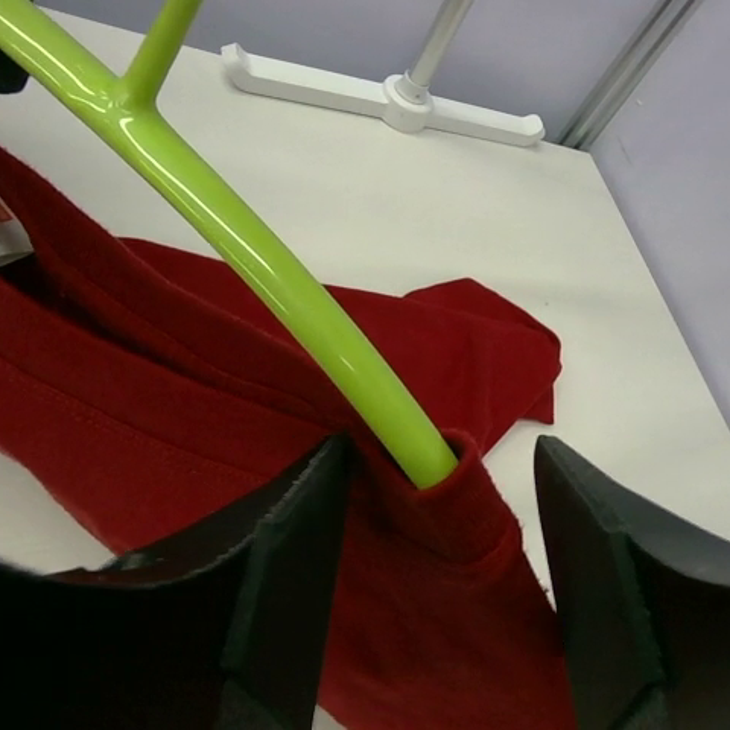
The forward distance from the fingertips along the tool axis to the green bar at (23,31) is 0.5 in.
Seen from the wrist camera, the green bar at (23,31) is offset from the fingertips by 2.4 in to the left.
